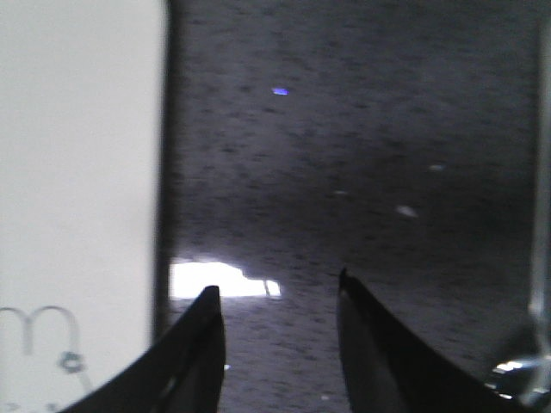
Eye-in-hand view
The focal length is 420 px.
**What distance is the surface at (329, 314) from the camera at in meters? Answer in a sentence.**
The surface at (329, 314) appears at a camera distance of 0.194 meters.

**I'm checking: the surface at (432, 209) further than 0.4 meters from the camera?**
No.

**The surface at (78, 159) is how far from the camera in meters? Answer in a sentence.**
The surface at (78, 159) sits 0.194 meters from the camera.

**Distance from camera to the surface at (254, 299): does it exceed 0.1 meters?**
Yes.

